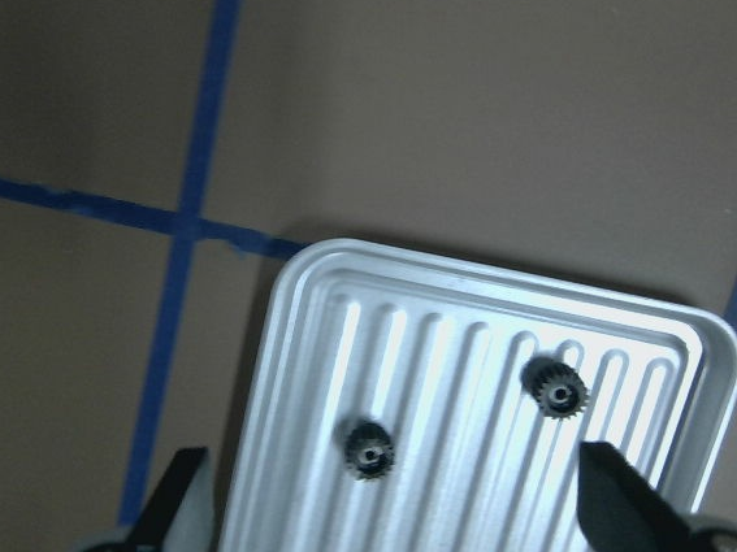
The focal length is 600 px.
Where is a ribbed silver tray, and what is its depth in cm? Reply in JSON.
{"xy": [460, 318], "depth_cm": 25.2}
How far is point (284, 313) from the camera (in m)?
0.248
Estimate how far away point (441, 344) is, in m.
0.254
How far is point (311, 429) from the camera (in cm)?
25.9
